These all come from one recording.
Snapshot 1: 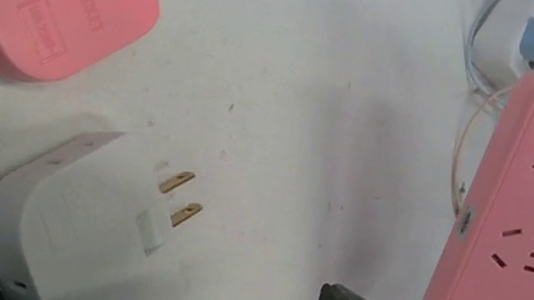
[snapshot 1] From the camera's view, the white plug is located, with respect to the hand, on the left.
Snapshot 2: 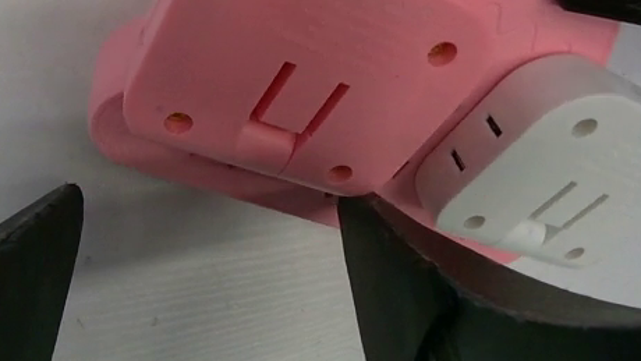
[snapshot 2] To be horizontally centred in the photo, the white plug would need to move left.
